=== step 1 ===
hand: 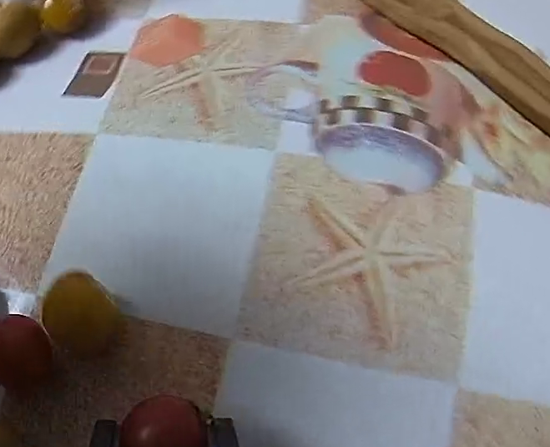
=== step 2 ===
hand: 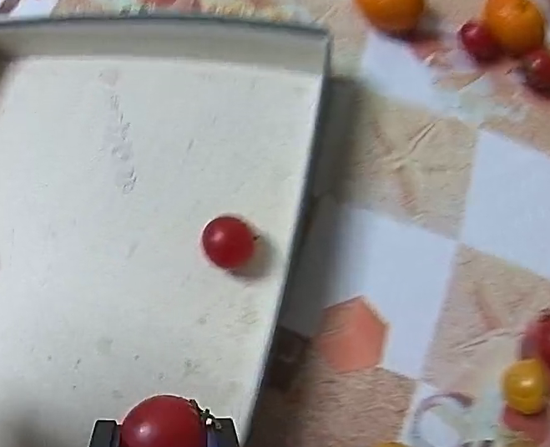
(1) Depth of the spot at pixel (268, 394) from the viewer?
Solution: 0.205 metres
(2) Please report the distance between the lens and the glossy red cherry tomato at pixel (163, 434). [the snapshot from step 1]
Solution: 0.105 metres
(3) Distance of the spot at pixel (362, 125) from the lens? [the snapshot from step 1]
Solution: 0.171 metres
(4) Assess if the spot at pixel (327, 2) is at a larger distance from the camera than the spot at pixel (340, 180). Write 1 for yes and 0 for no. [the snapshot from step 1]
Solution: 1
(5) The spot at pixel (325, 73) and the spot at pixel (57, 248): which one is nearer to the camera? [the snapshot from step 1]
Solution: The spot at pixel (57, 248)
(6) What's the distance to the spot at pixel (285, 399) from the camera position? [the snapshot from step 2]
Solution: 0.203 metres
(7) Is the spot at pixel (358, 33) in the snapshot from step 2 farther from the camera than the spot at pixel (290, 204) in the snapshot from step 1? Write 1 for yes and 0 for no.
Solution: 1
